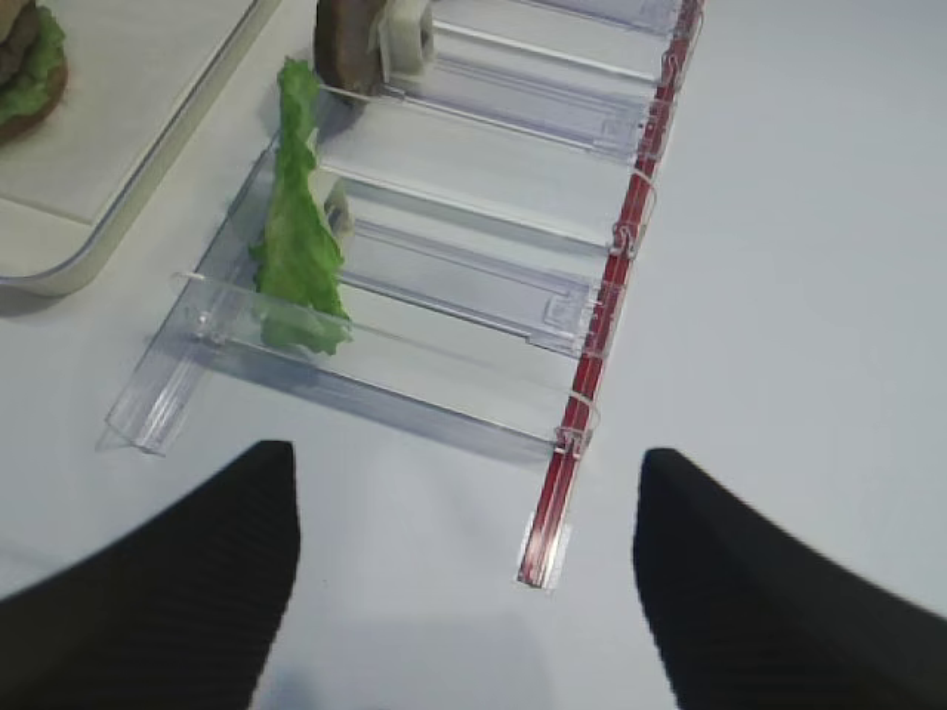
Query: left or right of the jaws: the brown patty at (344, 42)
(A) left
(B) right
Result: (A) left
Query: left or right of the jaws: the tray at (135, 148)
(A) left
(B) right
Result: (A) left
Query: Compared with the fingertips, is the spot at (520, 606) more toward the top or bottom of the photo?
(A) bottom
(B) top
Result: (A) bottom
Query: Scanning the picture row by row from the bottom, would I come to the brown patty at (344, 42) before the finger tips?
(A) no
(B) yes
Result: (A) no
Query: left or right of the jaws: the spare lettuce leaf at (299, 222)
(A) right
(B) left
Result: (B) left
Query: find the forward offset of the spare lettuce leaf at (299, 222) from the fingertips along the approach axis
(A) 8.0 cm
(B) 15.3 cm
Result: (B) 15.3 cm
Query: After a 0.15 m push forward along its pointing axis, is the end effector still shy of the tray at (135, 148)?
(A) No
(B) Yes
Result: (B) Yes
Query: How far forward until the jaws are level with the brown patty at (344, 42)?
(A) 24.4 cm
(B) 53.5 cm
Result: (A) 24.4 cm
